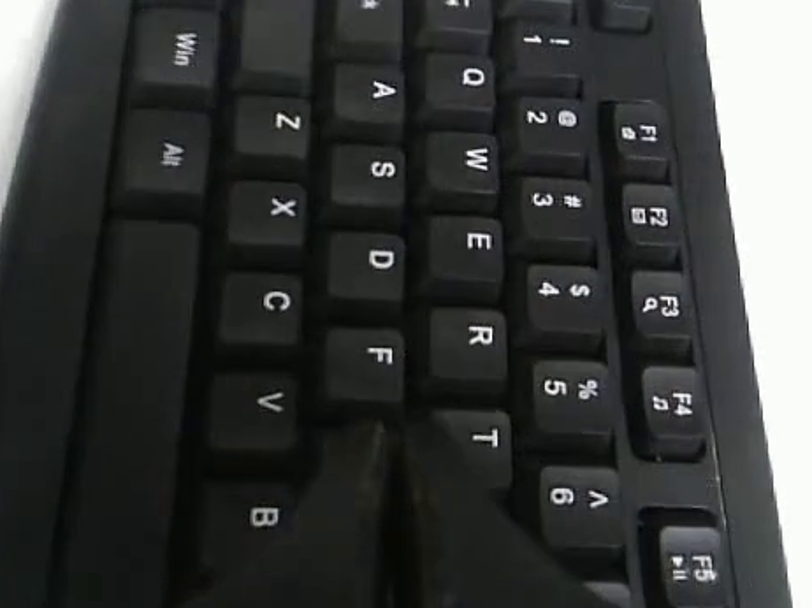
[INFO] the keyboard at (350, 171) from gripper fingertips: 2.9 inches
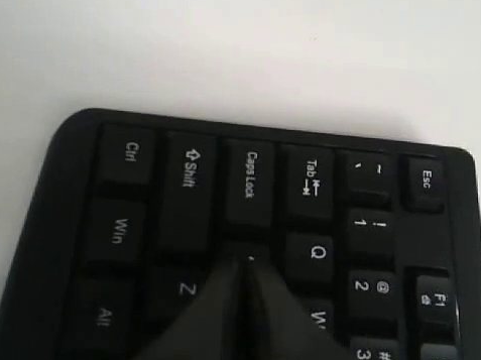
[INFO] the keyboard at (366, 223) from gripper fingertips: 2.2 inches
